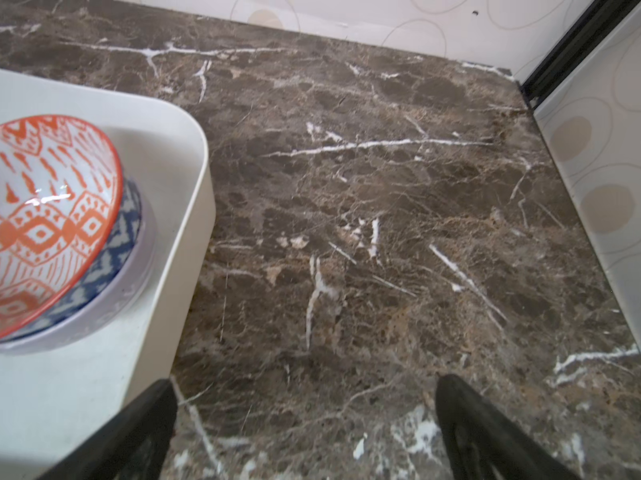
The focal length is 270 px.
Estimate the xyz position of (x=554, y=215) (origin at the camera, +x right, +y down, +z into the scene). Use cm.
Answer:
(25.0, -2.5, 30.2)

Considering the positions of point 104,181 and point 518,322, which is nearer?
point 104,181

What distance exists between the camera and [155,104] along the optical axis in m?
0.17

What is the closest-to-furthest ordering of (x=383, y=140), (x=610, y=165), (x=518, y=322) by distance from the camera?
(x=518, y=322)
(x=383, y=140)
(x=610, y=165)

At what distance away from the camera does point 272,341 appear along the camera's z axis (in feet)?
0.66

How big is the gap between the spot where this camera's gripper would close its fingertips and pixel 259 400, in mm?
109

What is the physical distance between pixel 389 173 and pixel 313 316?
164 millimetres

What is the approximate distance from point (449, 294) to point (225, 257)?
194 mm

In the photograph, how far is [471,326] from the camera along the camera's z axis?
0.759ft

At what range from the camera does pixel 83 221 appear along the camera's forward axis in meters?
0.17

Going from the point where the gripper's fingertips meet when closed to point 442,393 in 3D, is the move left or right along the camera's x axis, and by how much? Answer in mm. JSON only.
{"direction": "right", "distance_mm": 47}

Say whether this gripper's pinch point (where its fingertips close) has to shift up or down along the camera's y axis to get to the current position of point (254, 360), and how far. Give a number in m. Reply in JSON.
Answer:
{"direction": "down", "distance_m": 0.031}

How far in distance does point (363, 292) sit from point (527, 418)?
0.474 ft

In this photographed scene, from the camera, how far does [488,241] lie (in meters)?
0.27

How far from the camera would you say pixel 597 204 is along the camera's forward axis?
356 mm

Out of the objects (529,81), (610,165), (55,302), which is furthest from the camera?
(529,81)

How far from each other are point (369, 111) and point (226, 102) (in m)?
0.17

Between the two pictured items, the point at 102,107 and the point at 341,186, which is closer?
the point at 102,107

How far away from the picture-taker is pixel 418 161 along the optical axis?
305 mm

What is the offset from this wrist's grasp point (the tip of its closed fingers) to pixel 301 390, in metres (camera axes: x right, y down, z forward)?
(-0.007, 0.049, 0.095)

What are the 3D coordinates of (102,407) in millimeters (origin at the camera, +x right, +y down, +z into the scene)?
(-139, 100, 165)

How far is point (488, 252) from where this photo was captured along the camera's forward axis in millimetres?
267

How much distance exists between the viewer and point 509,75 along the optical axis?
16.25 inches

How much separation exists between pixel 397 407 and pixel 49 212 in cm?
26.6

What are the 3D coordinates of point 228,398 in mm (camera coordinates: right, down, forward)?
(-62, 100, 180)

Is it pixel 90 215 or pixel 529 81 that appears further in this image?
pixel 529 81

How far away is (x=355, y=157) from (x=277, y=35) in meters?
0.22
